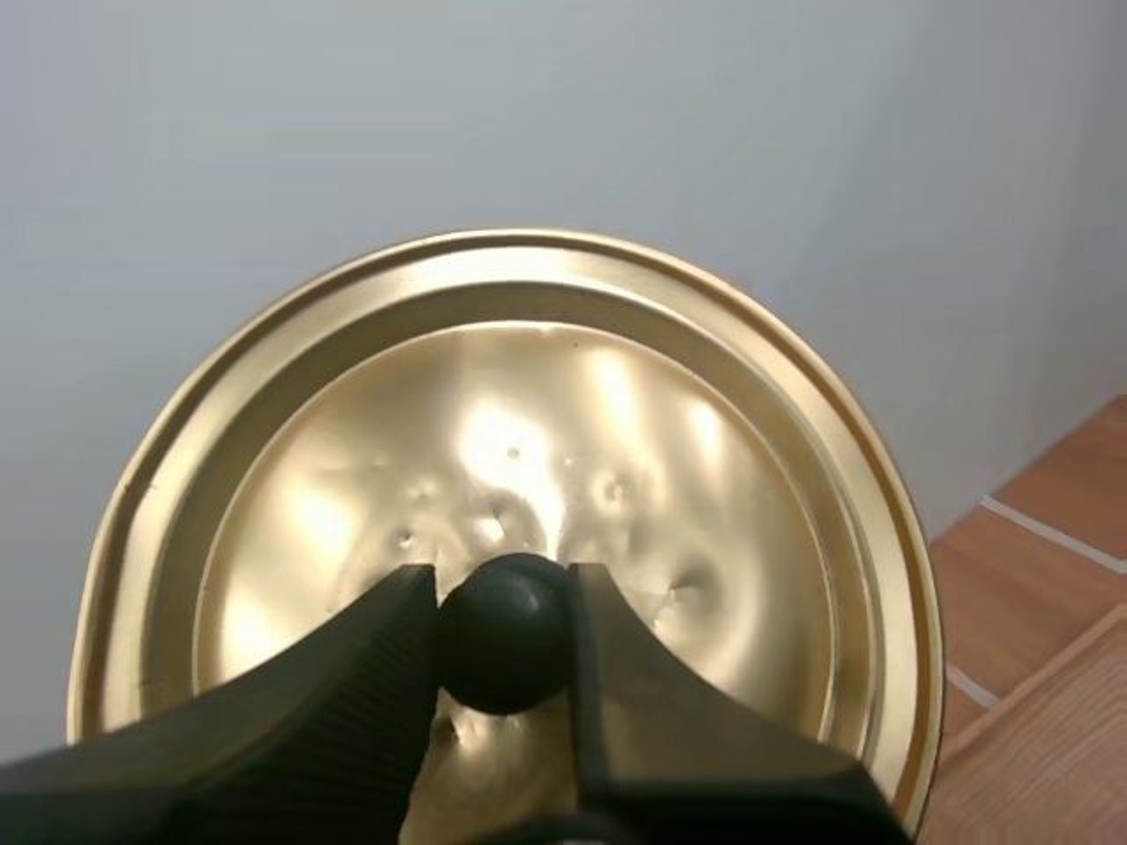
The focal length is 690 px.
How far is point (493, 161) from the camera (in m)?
0.349
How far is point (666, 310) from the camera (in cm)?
14.8
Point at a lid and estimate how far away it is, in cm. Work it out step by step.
Location: (467, 396)
Opposite edges: (129, 466), (926, 549)
Size in pixels = √((926 − 129)² + (549 − 466)²) = 801 px
Actual size ≈ 16.1 cm
Depth = focal length × actual size ÷ size in pixels = 690 × 16.1 ÷ 801 = 13.9 cm
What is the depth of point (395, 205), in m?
0.336
